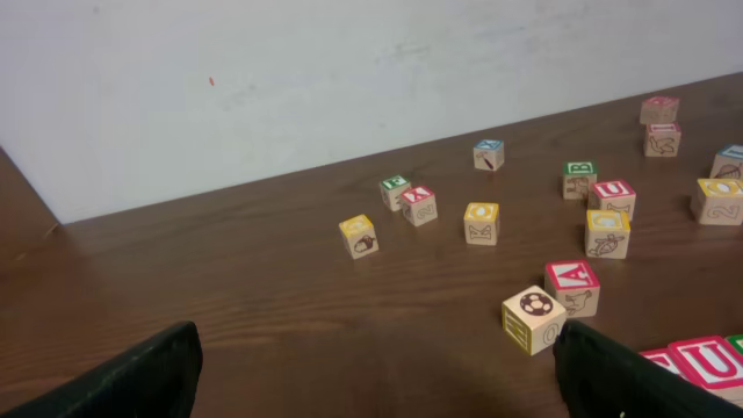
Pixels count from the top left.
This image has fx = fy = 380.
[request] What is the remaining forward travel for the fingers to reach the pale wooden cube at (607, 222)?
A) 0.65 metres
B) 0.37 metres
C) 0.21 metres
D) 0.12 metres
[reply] C
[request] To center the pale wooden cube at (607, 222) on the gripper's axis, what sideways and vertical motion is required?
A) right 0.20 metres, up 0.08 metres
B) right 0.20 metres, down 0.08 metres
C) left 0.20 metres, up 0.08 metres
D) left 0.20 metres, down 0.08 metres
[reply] B
